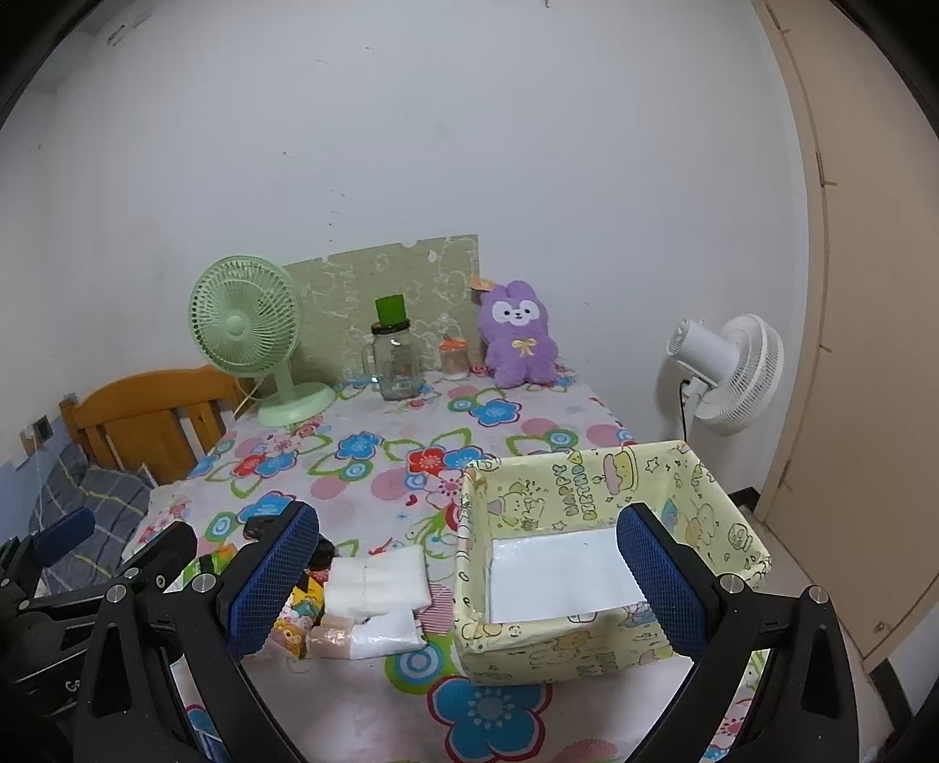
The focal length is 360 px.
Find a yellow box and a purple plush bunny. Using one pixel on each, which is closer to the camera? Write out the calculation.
Yellow box: pixel (546, 493), depth ≈ 29.4 cm
Purple plush bunny: pixel (513, 318), depth ≈ 66.2 cm
Depths: 29.4 < 66.2
Answer: yellow box
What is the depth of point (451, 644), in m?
0.236
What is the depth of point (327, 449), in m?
0.527
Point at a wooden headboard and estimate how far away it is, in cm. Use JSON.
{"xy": [161, 393], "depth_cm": 71.4}
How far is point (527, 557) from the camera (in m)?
0.298
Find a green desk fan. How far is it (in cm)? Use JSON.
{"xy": [242, 303], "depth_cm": 48.2}
